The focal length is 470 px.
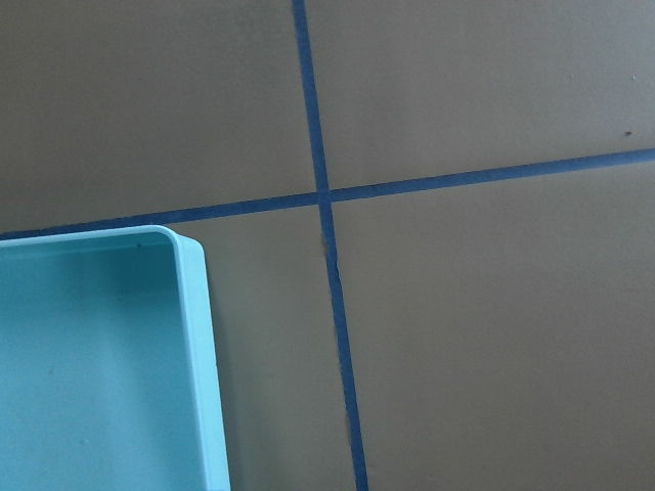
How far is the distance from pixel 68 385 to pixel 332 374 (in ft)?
0.668

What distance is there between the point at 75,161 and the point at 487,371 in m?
0.367

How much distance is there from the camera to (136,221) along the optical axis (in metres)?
0.368

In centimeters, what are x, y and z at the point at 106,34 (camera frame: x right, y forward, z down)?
(-17.0, 36.3, -16.2)

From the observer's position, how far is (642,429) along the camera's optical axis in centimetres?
39.1

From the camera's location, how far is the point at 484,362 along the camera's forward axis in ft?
1.260

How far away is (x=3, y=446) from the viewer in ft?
1.180

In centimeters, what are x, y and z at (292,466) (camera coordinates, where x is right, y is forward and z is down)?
(-2.9, 37.9, 18.0)

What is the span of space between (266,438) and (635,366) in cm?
30.9

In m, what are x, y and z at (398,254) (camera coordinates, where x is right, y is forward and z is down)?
(0.057, 0.379, 0.008)

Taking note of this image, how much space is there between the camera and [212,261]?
37.2 cm

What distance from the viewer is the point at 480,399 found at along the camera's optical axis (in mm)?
385

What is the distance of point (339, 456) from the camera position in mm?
381

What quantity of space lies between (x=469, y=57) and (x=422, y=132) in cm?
7.1

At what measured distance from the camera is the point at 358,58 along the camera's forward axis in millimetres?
373

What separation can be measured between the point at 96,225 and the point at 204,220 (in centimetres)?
8.3

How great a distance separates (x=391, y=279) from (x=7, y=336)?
299mm

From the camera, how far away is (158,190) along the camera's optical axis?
36.9cm
